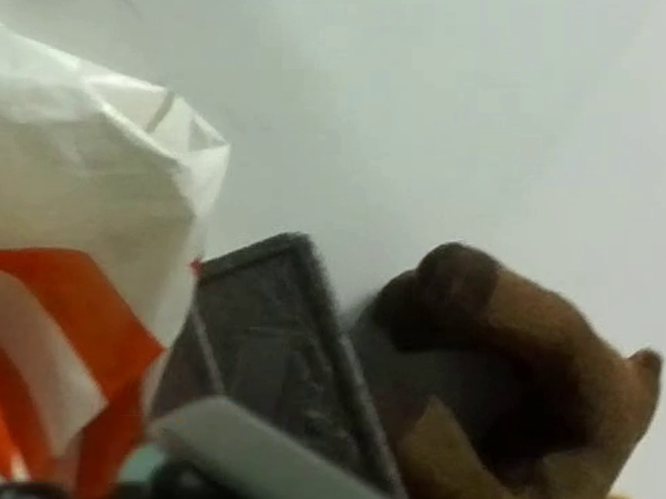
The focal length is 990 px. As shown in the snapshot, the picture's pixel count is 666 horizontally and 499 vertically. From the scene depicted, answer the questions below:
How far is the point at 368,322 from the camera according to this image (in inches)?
14.74

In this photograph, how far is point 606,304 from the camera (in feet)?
1.343

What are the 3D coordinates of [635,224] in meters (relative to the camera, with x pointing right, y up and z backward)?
(0.125, 0.010, -0.405)

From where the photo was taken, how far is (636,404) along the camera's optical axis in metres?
0.364

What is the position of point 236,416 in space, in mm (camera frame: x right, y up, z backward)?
(-12, -21, -123)

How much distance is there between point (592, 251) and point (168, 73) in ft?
0.605

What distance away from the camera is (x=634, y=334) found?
418 millimetres

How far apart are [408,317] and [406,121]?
0.072 meters

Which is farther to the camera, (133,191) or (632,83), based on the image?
(632,83)

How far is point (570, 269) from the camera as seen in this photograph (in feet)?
1.310

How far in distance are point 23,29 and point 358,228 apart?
0.433 ft

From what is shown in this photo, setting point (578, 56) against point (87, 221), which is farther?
point (578, 56)

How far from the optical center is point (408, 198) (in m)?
0.368

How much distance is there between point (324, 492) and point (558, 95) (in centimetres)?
30.4

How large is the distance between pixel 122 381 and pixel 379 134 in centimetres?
12.7

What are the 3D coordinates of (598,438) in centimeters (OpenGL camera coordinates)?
(9.8, -7.0, -36.5)

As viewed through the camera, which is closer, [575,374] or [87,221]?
[87,221]

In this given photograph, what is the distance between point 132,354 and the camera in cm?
29.9

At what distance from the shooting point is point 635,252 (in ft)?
1.339

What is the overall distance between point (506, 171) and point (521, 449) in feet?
0.356

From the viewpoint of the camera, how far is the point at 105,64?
0.322 m
